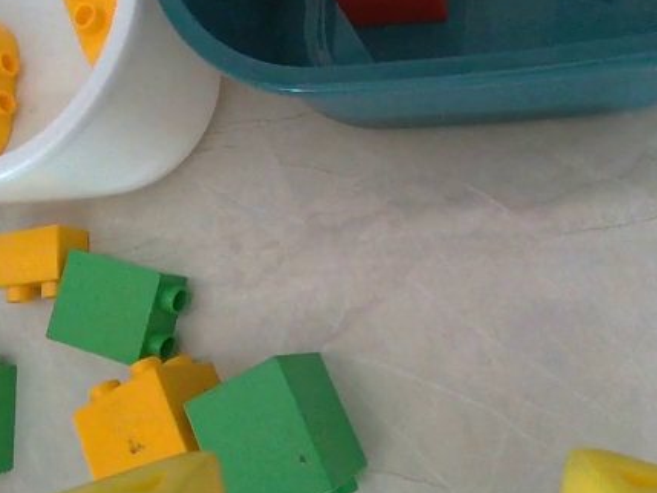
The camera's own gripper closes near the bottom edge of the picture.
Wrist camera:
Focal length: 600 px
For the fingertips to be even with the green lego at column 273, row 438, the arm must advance 2.1 inches.
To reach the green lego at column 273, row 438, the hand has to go left.
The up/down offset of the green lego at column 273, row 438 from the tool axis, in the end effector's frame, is 1.6 inches down.
